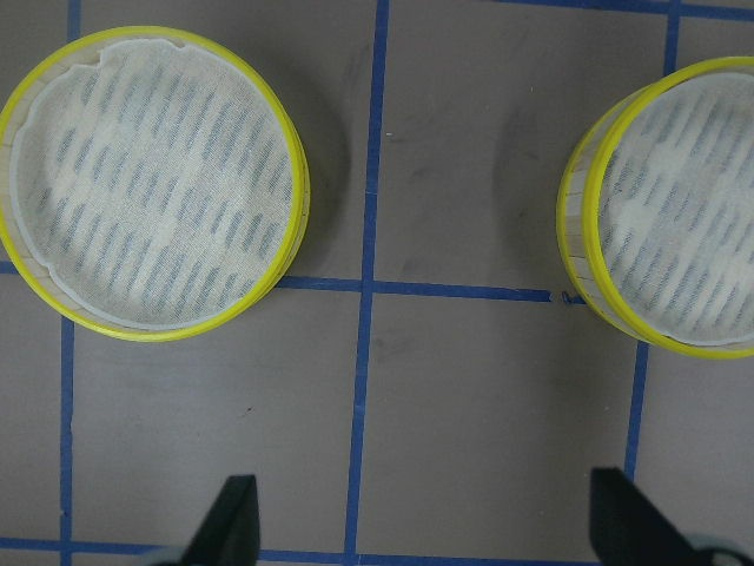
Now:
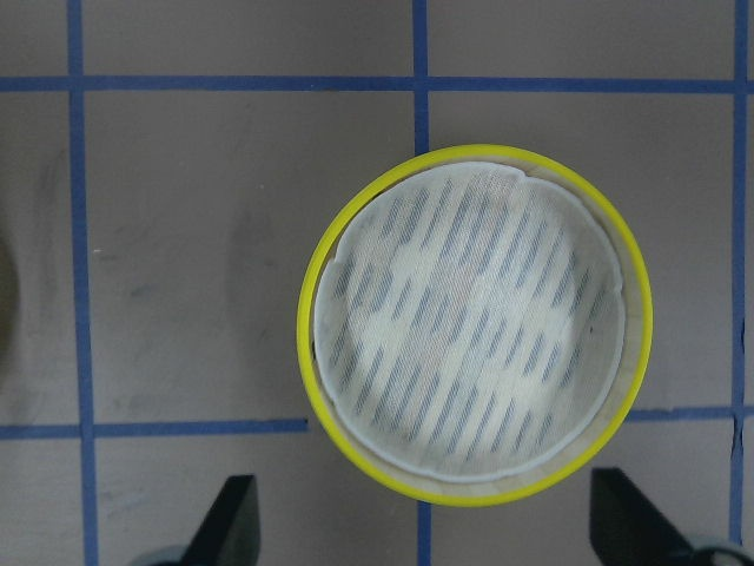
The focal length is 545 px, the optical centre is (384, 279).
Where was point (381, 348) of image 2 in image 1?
[632, 230]
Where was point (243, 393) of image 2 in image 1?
[499, 265]
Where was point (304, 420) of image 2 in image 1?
[547, 292]
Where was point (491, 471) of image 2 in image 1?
[716, 341]
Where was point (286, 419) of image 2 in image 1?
[533, 290]
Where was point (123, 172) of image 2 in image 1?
[417, 67]
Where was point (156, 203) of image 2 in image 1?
[442, 96]
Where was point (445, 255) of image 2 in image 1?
[694, 154]
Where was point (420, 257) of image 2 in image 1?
[672, 154]
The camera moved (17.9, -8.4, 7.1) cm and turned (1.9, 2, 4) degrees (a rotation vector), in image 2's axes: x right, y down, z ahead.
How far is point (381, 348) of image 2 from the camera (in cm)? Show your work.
In image 1: (632, 230)
Lens distortion: small
Without the rotation = (632, 230) rotated by (-1.9, -2, -4) degrees = (605, 233)
Disparity in x = 605 - 381 = 224 px
Pixels from centre = 605 - 384 = 221 px
Depth = (focal length * move right - pixels from centre * move ahead) / disparity = (545 * 17.9 - 221 * 7.1) / 224 = (9755.5 - 1569.1) / 224 = 8186.4 / 224 = 36.5 cm
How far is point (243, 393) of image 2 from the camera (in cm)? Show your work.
In image 1: (499, 265)
Lens distortion: small
Without the rotation = (499, 265) rotated by (-1.9, -2, -4) degrees = (479, 276)
Disparity in x = 479 - 243 = 236 px
Pixels from centre = 479 - 384 = 95 px
Depth = (focal length * move right - pixels from centre * move ahead) / disparity = (545 * 17.9 - 95 * 7.1) / 236 = (9755.5 - 674.5) / 236 = 9081 / 236 = 38.5 cm
